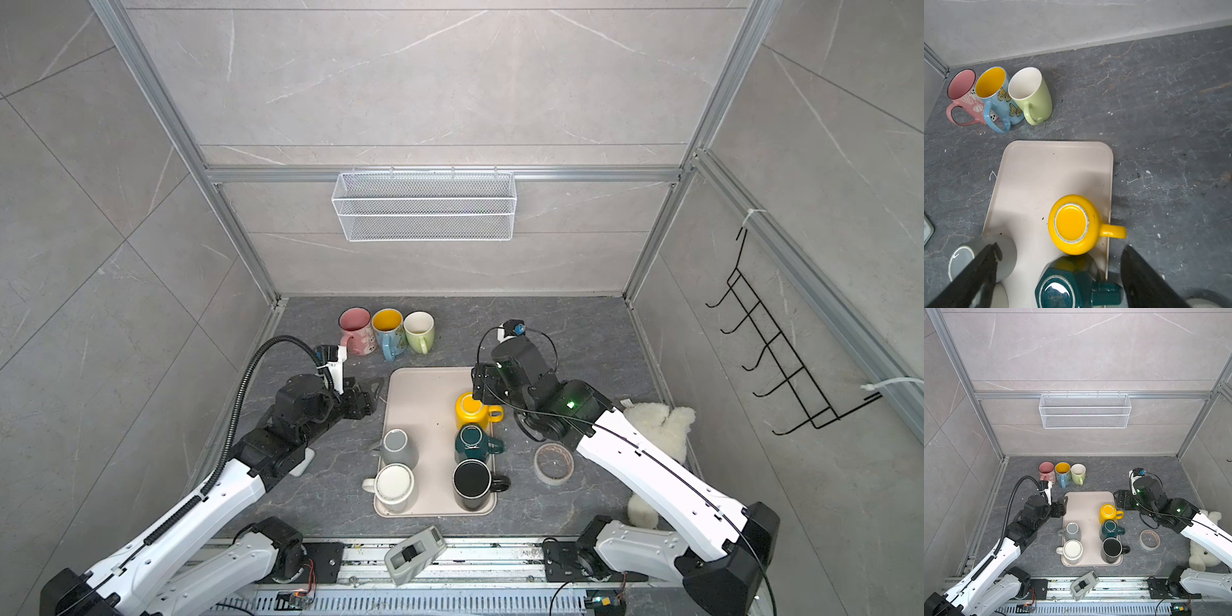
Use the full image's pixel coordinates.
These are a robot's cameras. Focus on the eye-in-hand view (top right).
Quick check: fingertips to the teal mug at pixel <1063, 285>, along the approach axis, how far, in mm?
59
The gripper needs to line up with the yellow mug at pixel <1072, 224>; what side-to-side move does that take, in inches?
right: 0.9
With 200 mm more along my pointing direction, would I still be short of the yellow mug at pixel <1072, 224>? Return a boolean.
False
